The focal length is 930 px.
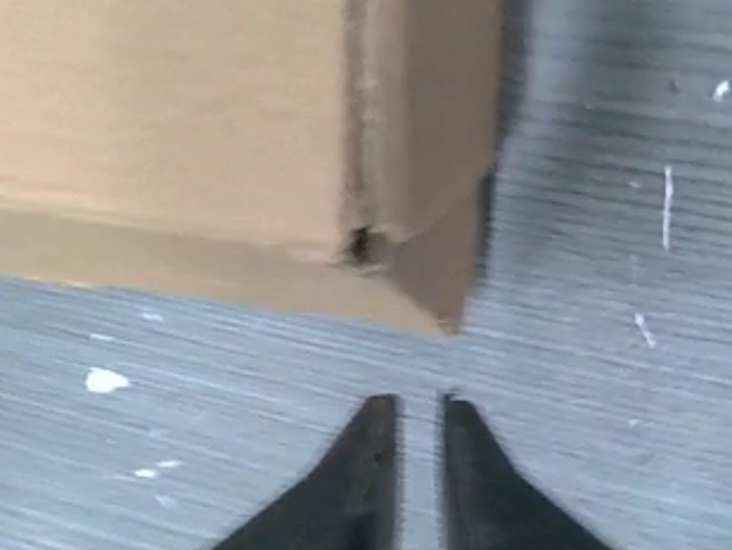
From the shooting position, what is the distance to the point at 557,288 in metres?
0.19

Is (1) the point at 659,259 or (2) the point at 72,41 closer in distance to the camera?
(2) the point at 72,41

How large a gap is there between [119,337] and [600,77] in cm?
13.9

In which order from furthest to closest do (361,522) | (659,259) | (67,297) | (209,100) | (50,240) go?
(67,297)
(659,259)
(50,240)
(209,100)
(361,522)

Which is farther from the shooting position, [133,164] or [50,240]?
[50,240]

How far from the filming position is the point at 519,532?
0.288ft

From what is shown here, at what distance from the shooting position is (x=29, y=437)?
269 mm

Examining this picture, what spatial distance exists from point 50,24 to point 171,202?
1.18 inches

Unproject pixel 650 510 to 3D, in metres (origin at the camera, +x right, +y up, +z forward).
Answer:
(0.064, -0.053, 0.203)

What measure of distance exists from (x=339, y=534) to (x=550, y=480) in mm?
131

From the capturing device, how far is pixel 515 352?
0.20 meters

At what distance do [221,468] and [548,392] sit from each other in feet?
0.30

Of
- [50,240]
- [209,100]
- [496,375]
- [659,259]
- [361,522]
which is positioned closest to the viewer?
[361,522]

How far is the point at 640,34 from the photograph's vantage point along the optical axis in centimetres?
17.1

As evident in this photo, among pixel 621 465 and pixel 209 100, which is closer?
pixel 209 100

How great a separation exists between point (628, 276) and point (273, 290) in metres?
0.07

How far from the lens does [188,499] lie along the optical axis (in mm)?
254

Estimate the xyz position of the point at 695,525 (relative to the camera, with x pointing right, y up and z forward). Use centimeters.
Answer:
(7.3, -5.5, 20.0)

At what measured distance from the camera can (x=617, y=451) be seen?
0.20 m

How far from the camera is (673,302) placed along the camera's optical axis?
18.5 centimetres

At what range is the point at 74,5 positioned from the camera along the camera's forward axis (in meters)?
0.13

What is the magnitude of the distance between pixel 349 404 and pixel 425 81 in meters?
0.11

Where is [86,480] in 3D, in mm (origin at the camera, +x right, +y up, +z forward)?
(-79, -58, 266)
